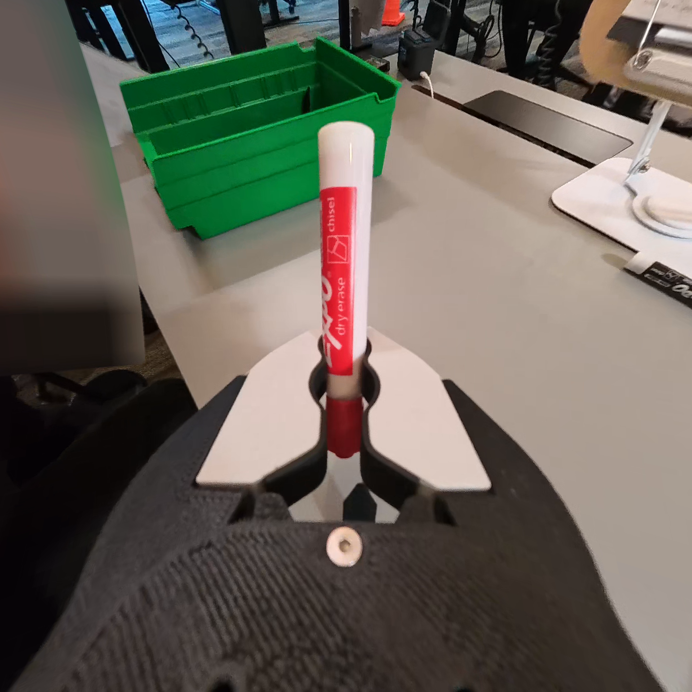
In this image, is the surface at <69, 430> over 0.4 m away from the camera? Yes
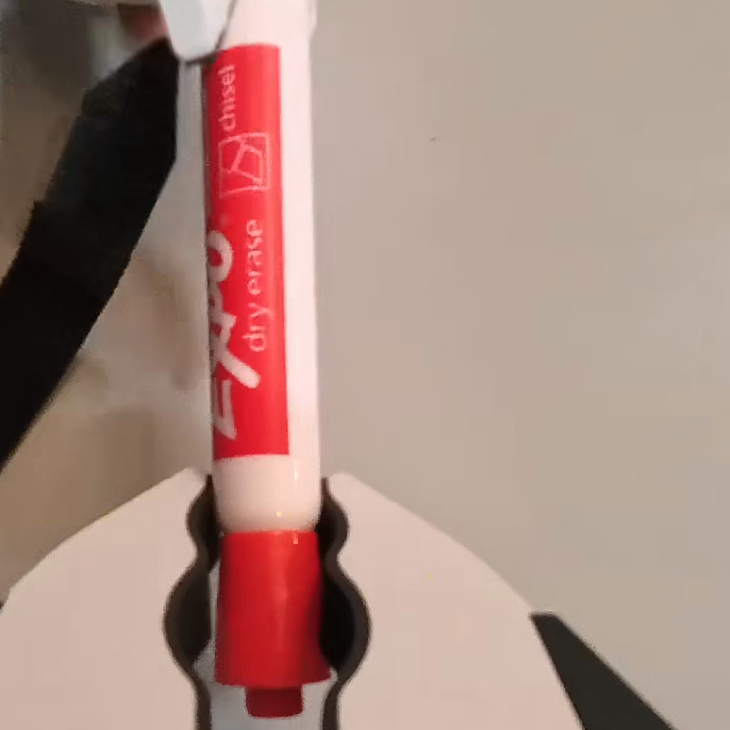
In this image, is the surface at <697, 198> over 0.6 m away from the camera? No
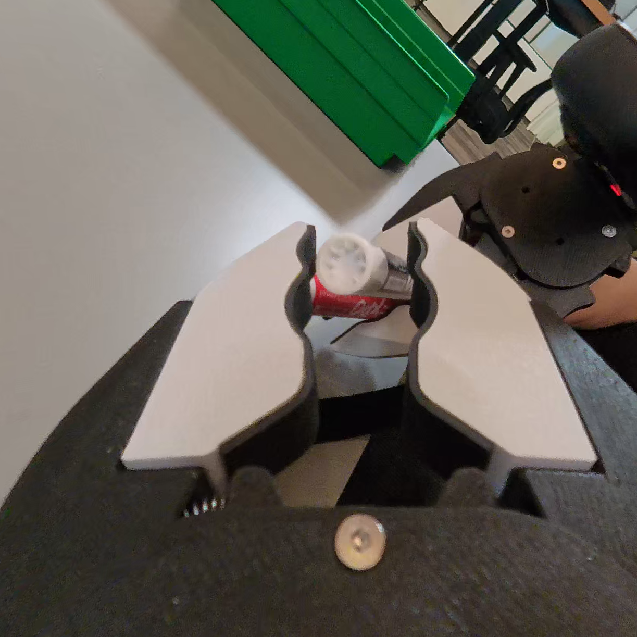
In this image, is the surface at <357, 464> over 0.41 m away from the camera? No
